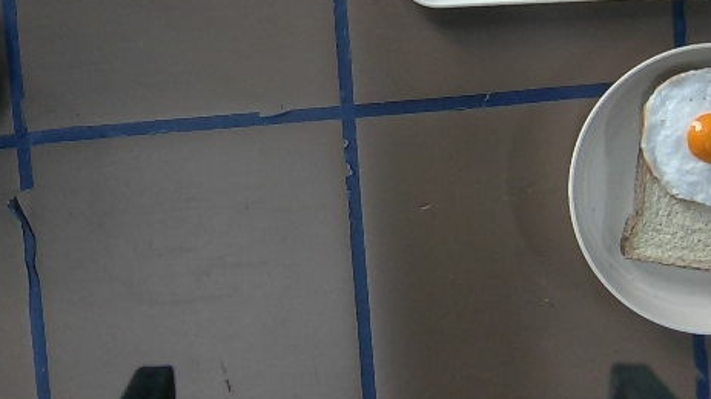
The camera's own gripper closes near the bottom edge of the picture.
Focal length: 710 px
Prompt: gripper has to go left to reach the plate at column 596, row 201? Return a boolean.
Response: false

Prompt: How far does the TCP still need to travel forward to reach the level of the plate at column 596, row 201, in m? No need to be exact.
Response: 0.34 m

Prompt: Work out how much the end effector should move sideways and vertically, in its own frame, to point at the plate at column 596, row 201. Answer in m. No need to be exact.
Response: 0.17 m to the right and 0.03 m down

